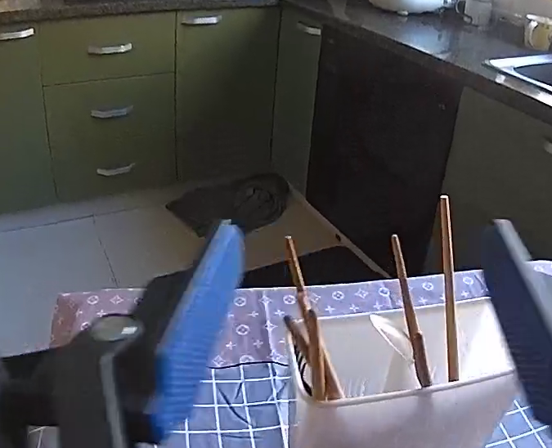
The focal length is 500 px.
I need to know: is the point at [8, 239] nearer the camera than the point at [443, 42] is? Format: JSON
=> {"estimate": false}
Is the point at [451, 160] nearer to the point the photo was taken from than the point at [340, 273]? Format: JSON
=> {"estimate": true}
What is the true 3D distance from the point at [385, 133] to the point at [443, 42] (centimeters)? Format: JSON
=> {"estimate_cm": 30}
